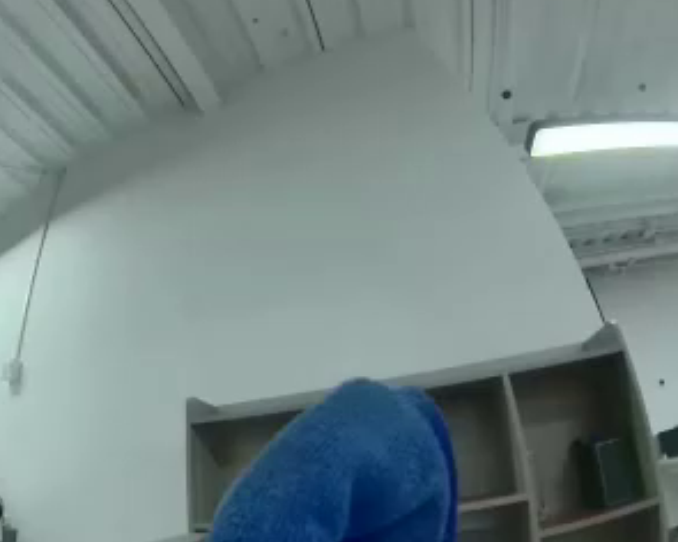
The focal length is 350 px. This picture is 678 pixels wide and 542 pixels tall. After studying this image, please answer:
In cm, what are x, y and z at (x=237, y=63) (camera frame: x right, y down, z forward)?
(-44.6, -106.0, 165.0)

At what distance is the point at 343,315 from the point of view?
89.3cm

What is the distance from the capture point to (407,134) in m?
1.228

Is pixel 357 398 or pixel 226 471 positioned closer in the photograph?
pixel 357 398

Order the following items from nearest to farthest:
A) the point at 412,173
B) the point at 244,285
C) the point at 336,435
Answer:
the point at 336,435, the point at 244,285, the point at 412,173

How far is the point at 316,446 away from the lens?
0.085 meters

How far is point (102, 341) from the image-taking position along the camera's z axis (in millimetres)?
995

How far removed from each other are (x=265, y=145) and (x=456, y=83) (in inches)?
30.39

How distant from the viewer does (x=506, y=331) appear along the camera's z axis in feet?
2.644

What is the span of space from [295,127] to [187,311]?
82.9cm

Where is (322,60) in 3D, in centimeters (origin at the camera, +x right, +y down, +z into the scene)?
(-3.9, -100.2, 163.3)

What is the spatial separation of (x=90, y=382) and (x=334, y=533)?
120.5 centimetres

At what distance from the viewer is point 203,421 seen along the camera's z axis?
24.24 inches

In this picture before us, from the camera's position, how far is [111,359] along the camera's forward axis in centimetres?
94.6

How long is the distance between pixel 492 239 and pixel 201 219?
92.8 cm

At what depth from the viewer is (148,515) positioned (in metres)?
0.657

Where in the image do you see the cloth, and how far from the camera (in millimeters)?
(306, 536), 67 millimeters

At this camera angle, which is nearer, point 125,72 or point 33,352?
point 33,352
